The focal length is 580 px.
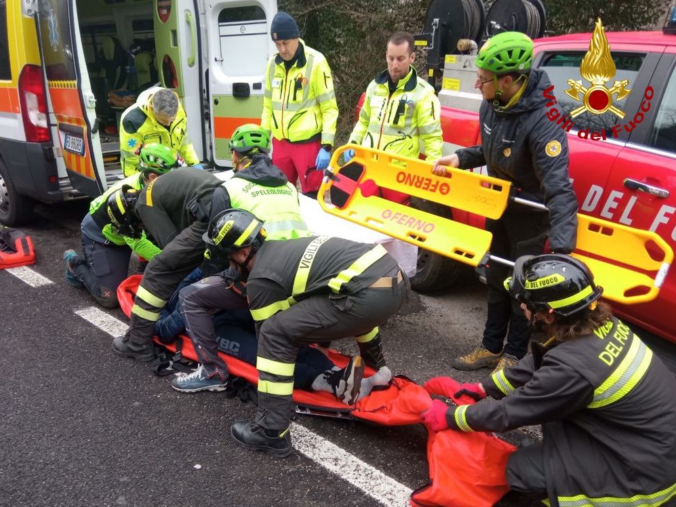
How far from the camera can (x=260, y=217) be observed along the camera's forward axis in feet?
10.1

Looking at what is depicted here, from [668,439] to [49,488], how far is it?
2.54m

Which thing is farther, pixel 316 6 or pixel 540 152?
pixel 316 6

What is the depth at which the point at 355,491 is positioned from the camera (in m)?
2.56

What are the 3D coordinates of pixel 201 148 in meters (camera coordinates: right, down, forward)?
(-1.46, -1.11, 6.15)

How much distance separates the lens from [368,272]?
8.95 ft

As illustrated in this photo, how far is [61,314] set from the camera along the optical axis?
4214 millimetres

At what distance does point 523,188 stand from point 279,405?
5.72ft

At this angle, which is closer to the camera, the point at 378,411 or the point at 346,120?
the point at 378,411

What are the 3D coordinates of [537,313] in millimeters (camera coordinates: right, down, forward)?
(768, 231, 2227)

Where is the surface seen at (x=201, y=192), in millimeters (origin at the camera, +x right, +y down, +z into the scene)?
(-834, -375, 3541)

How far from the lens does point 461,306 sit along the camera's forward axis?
4.52 meters

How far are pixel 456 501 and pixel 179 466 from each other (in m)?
1.28

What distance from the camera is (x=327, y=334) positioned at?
108 inches

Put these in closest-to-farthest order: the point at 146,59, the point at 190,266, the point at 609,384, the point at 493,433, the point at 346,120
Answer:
1. the point at 609,384
2. the point at 493,433
3. the point at 190,266
4. the point at 146,59
5. the point at 346,120

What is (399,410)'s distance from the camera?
2765 mm

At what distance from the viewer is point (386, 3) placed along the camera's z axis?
31.7 feet

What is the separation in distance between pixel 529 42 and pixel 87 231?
10.8ft

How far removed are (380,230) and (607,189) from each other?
1.28m

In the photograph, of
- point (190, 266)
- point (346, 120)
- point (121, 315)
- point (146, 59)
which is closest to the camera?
point (190, 266)

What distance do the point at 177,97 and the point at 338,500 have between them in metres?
3.54

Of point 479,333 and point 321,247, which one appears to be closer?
point 321,247

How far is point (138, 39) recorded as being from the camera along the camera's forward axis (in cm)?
769
